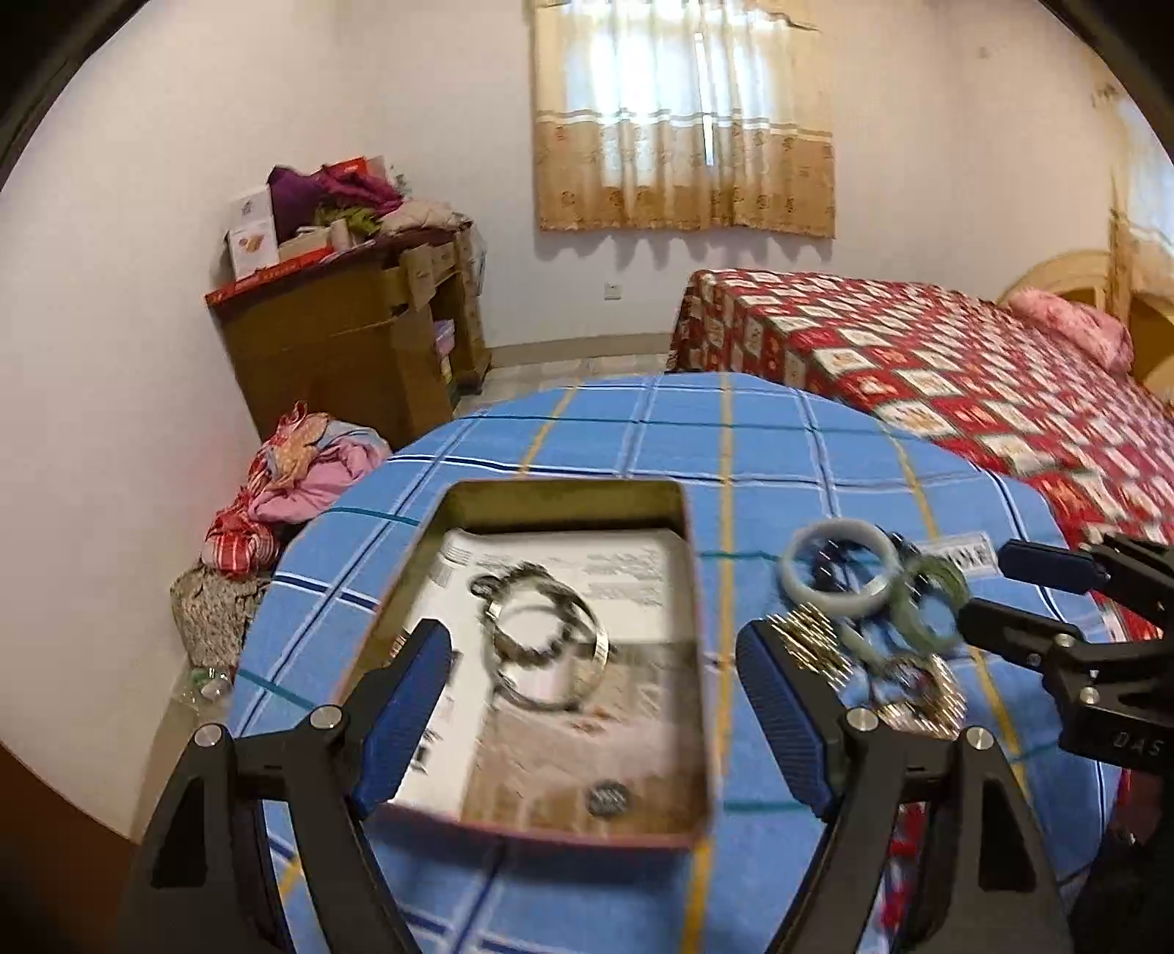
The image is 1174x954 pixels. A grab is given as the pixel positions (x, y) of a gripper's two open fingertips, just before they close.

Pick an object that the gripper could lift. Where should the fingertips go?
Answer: [[598, 811], [661, 897]]

